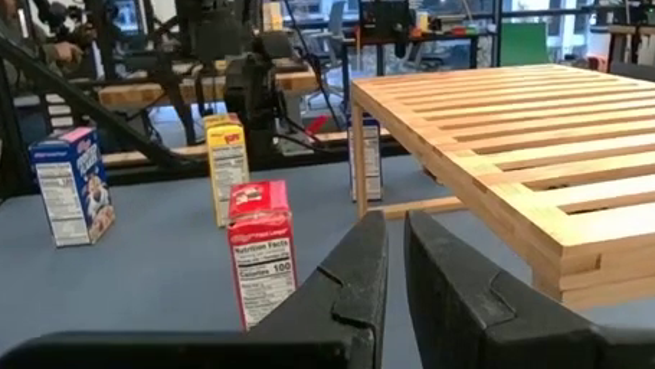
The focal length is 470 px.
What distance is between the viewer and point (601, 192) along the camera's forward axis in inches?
7.45

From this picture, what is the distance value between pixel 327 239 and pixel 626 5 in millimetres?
4092

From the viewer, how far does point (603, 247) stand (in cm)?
15.5

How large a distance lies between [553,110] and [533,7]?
4345 mm

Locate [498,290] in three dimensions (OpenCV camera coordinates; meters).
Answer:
(0.025, 0.015, 0.067)

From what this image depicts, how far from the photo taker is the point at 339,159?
0.848 metres

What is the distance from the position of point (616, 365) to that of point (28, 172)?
2.830 ft

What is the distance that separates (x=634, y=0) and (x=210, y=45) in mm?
4165

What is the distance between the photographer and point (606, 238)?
154 mm

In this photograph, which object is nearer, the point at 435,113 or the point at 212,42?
the point at 435,113

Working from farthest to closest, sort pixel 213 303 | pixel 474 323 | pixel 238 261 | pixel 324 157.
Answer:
1. pixel 324 157
2. pixel 213 303
3. pixel 238 261
4. pixel 474 323

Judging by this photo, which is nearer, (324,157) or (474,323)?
(474,323)

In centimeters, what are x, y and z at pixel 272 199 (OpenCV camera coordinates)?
(-3.7, 1.0, 33.3)

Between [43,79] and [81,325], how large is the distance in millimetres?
460

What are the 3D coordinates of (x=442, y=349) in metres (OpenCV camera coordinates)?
(0.019, 0.026, 0.075)

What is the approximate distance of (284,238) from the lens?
1.030ft

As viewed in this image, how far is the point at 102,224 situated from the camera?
0.616 meters

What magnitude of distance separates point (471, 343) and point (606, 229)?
0.126 m

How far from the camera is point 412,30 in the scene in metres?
3.658

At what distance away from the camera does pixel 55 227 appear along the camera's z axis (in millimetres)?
567

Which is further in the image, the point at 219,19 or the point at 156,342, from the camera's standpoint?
the point at 219,19

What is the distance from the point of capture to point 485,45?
4006 millimetres

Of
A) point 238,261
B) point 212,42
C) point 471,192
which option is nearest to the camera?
point 471,192
